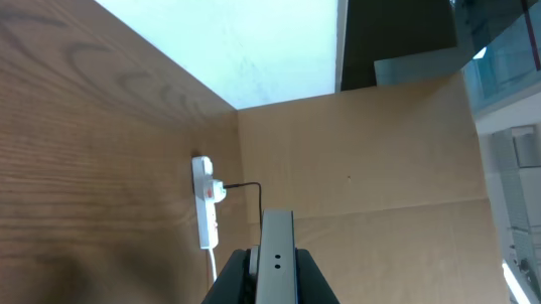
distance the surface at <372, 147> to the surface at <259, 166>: 385 mm
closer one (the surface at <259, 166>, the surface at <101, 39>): The surface at <101, 39>
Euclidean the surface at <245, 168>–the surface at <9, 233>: 868 mm
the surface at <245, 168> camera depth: 1158 mm
